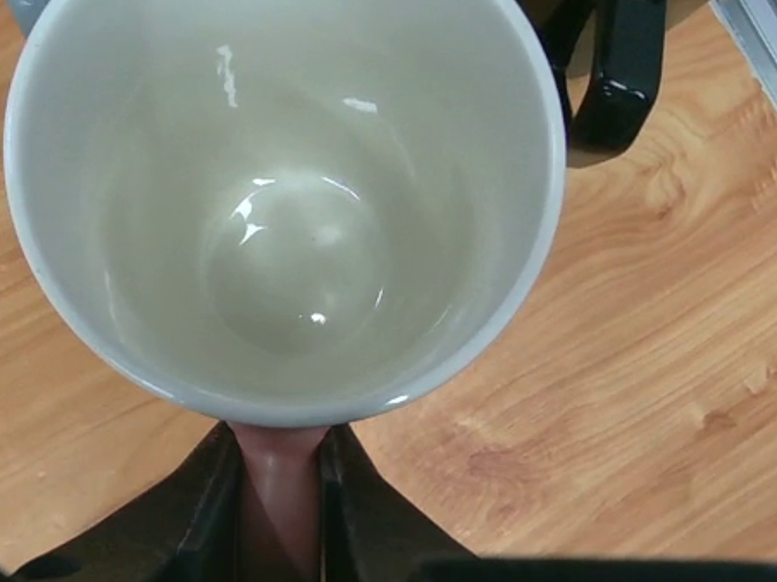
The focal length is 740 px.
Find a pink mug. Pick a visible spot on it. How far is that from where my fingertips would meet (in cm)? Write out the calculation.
Where the fingertips would meet: pixel (285, 435), depth ≈ 14.9 cm
Pink mug: pixel (283, 135), depth ≈ 14.5 cm
Ahead = object depth - fingertip depth = 14.5 - 14.9 = -0.4 cm
Right of the fingertips ≈ 0.0 cm
Down from the fingertips ≈ -5.9 cm
Total distance = √(ahead² + right² + down²) = √((-0.4)² + 0.0² + (-5.9)²) = 5.9 cm
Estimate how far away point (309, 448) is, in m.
0.12
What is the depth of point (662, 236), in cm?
26.3
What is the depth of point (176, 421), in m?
0.25
